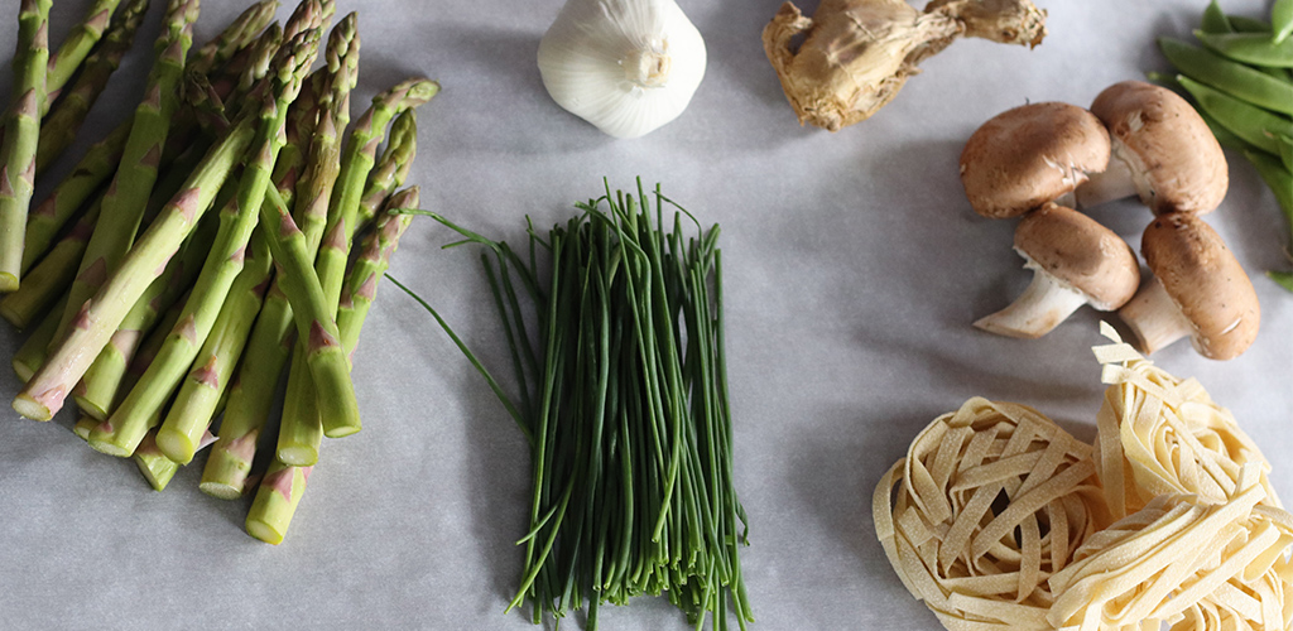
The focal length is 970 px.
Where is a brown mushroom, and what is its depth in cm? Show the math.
Pixel: (1066, 271)
Endpoints: (988, 331), (1116, 234)
Size in pixels = sqrt((1116 - 988)^2 + (331 - 234)^2) = 161 px
Actual size ≈ 5.5 cm
Depth = focal length * actual size / size in pixels = 970 * 5.5 / 161 = 33.1 cm
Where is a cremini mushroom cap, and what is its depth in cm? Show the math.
Pixel: (1030, 157)
Endpoints: (964, 186), (1102, 126)
Size in pixels = sqrt((1102 - 964)^2 + (186 - 126)^2) = 150 px
Actual size ≈ 5.2 cm
Depth = focal length * actual size / size in pixels = 970 * 5.2 / 150 = 33.6 cm
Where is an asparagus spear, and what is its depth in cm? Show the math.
Pixel: (275, 300)
Endpoints: (225, 494), (354, 13)
Size in pixels = sqrt((354 - 225)^2 + (494 - 13)^2) = 498 px
Actual size ≈ 13.9 cm
Depth = focal length * actual size / size in pixels = 970 * 13.9 / 498 = 27.1 cm
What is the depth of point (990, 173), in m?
0.338
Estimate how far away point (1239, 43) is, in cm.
37.8
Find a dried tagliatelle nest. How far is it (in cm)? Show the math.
Pixel: (1166, 436)
Endpoints: (1092, 350), (1279, 506)
Size in pixels = sqrt((1279 - 1092)^2 + (506 - 350)^2) = 244 px
Actual size ≈ 7.9 cm
Depth = focal length * actual size / size in pixels = 970 * 7.9 / 244 = 31.4 cm
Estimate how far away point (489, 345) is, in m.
0.310
